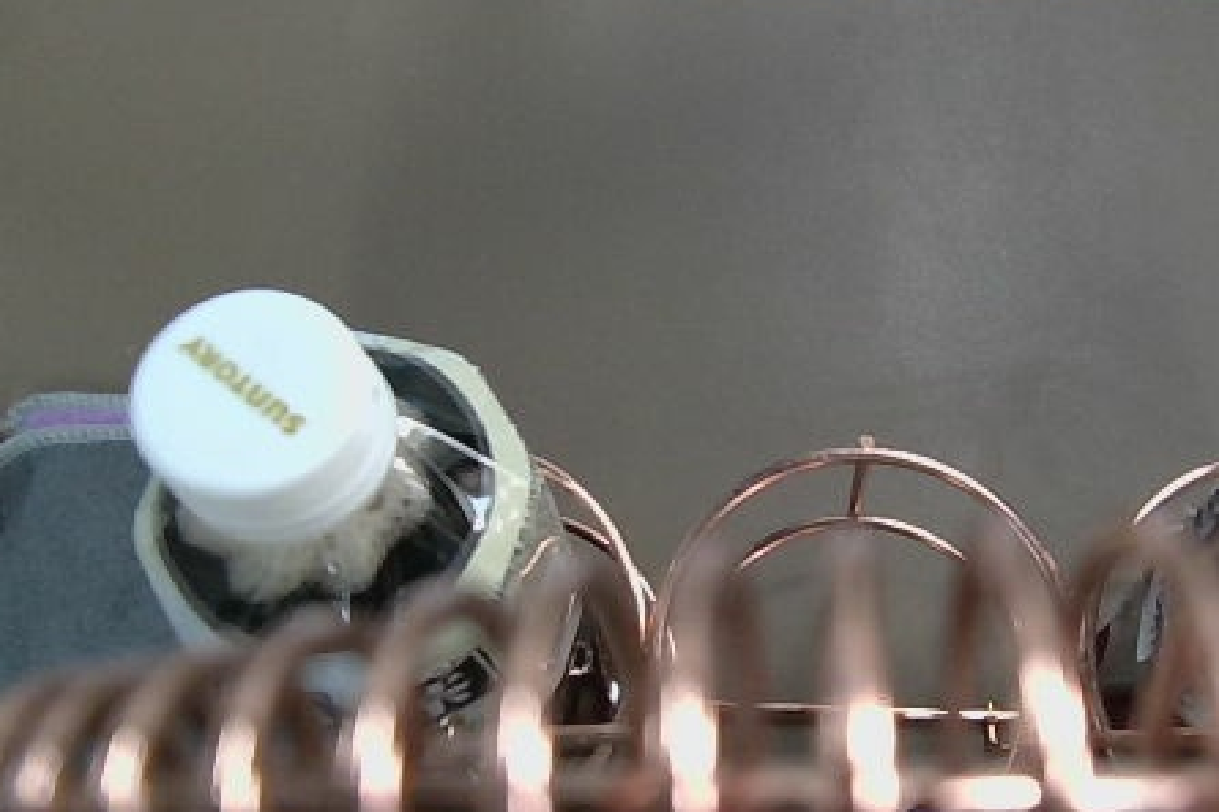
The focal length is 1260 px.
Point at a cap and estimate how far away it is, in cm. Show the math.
Location: (261, 406)
Edge pixels: (189, 312), (337, 523)
Size in pixels = sqrt((337 - 189)**2 + (523 - 312)**2) = 258 px
True size ~ 3.4 cm
Depth = focal length * true size / size in pixels = 1260 * 3.4 / 258 = 16.6 cm
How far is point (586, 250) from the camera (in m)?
0.402
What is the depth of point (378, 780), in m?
0.151
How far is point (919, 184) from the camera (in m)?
0.408
